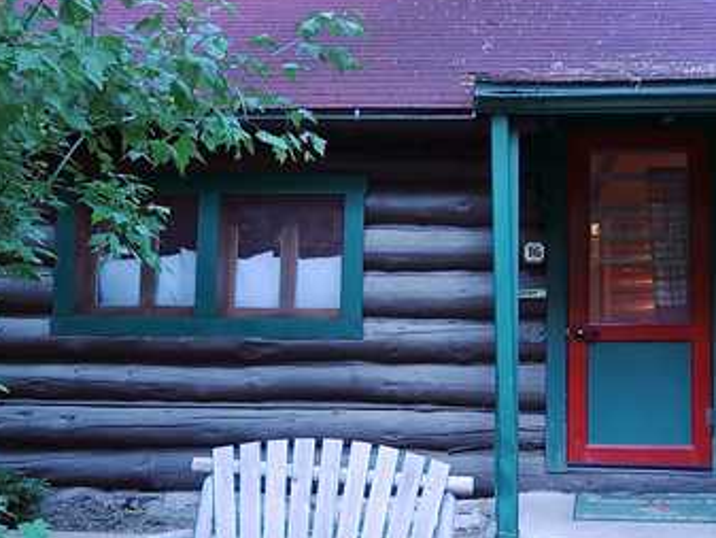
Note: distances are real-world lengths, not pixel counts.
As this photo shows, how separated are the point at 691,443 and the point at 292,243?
264cm

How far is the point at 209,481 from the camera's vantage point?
12.0 ft

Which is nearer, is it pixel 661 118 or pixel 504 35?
pixel 661 118

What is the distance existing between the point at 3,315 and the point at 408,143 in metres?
2.68

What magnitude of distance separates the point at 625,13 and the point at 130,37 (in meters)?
3.83

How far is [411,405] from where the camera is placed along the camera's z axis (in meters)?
5.45

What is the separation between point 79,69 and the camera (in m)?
3.22

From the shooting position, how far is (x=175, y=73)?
11.9 ft

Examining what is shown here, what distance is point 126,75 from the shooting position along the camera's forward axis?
3.53 m

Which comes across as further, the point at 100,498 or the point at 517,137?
the point at 100,498

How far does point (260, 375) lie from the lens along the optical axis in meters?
5.54

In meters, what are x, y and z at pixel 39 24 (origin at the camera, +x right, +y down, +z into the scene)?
(-1.23, -0.95, 3.70)

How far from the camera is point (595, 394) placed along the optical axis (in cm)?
531

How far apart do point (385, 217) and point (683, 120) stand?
1834mm

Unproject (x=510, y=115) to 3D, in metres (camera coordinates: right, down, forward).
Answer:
(0.74, -0.74, 4.41)

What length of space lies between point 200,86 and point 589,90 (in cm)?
177

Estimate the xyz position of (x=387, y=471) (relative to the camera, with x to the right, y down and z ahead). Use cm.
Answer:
(11, 77, 350)

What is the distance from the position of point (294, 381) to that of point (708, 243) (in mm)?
2570

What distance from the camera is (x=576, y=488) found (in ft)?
17.1

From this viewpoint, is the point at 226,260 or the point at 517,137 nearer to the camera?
the point at 517,137

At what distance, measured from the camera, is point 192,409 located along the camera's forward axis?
560 cm
